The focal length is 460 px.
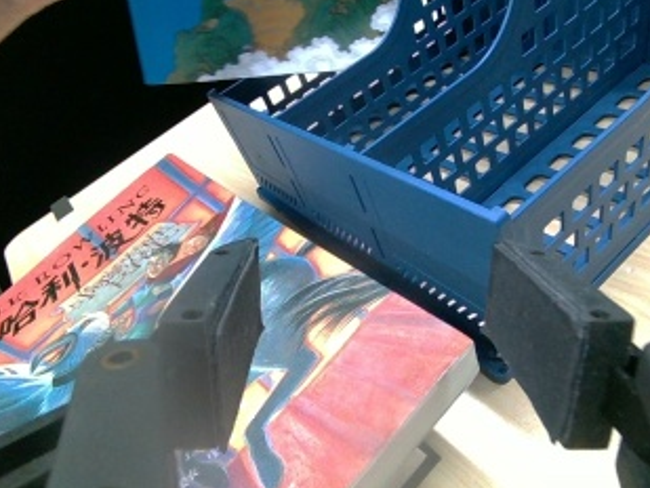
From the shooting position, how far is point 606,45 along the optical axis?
11.23 inches

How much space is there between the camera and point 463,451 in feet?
0.63

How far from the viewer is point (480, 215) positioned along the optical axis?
15.4cm

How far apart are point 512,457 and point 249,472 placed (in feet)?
0.35

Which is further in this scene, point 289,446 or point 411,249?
point 411,249

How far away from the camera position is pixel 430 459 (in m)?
0.19

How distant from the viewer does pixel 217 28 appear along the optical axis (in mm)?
292

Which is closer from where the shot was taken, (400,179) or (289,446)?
(289,446)

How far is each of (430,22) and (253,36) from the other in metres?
0.12

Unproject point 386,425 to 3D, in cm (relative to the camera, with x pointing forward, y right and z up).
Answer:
(13.9, 1.9, -5.6)

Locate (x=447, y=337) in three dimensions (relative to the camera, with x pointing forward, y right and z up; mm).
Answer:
(151, 41, -31)

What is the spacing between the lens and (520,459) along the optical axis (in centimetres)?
18.2

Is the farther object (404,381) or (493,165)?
(493,165)

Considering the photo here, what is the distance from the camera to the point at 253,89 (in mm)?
333

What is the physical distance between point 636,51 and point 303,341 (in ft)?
1.03

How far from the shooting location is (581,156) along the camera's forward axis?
15.8cm

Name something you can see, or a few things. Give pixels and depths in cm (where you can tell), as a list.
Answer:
- red book (131, 276): 24.0 cm
- rack (522, 127)

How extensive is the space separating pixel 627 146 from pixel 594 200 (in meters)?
0.02
